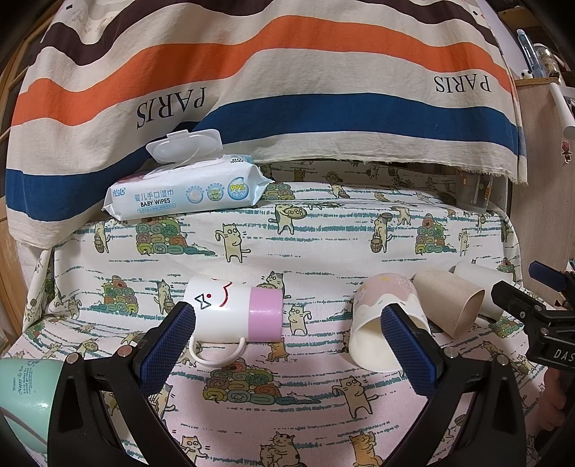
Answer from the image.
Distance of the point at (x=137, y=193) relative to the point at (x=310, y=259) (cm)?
23.0cm
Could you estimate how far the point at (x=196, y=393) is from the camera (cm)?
16.2cm
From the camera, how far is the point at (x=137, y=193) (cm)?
21.4cm
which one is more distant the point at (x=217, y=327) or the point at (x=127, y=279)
the point at (x=127, y=279)
